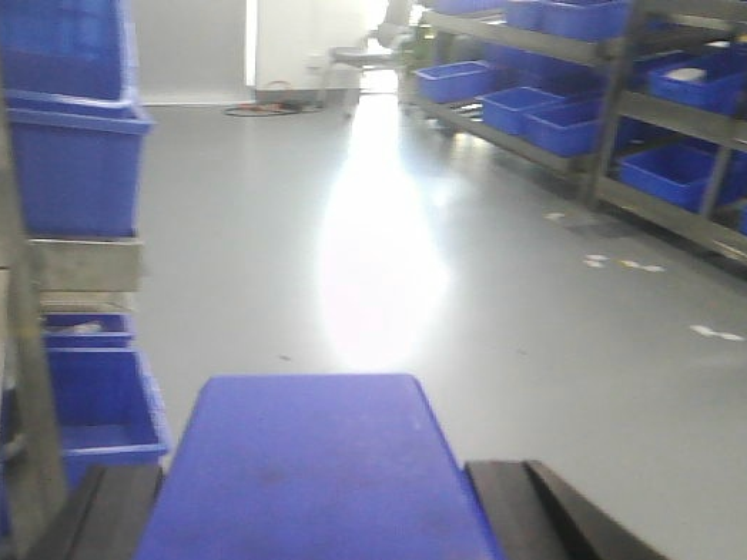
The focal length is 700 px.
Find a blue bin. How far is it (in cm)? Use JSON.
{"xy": [318, 547], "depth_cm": 7.9}
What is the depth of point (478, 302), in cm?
272.1
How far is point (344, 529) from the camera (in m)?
0.082
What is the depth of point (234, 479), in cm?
9.2
